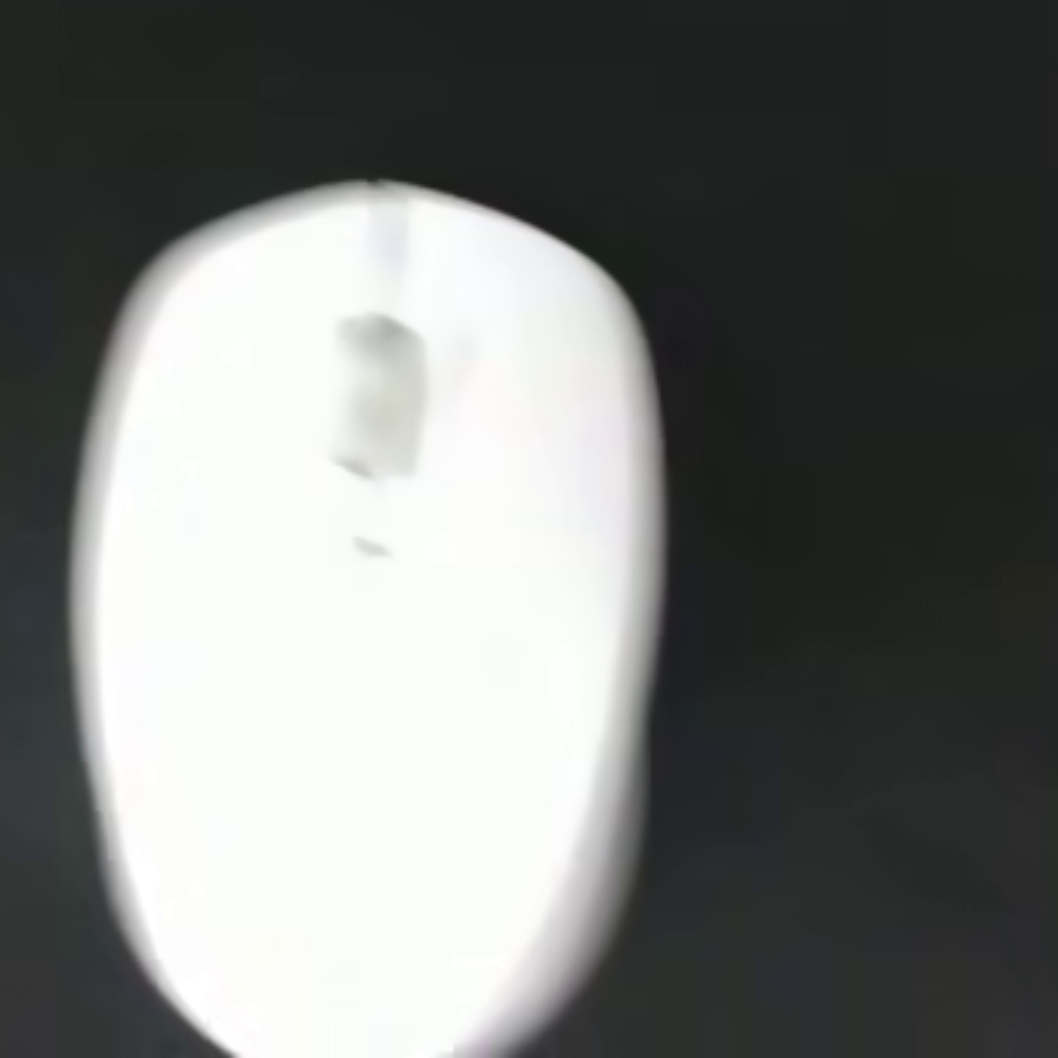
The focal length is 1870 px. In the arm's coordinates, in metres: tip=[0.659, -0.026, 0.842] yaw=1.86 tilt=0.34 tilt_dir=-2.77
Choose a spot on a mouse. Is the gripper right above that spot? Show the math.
Mouse: at (368, 587)
Spot straight below the gripper: (476, 532)
Gap right in the image ≈ -0.012 m
Gap up in the image ≈ -0.007 m
Image right, in the arm's axes = (cos(yaw), sin(yaw)) = (cos(1.86), sin(1.86)) = (-0.285, 0.958)
Image up, in the arm's axes = (-sin(yaw), cos(yaw)) = (-0.958, -0.285)
Move = gap right × image right + gap up × image up = -0.012 × (-0.285, 0.958) + (-0.007) × (-0.958, -0.285) = (0.010, -0.010) m
Goal = tip + move = (0.659, -0.026) + (0.010, -0.010) = (0.669, -0.036) m
Distance to move = √(0.010² + (-0.010)²) = 0.014 m
Lined up (within 0.02 m)? 0.014 < 0.02, so yes
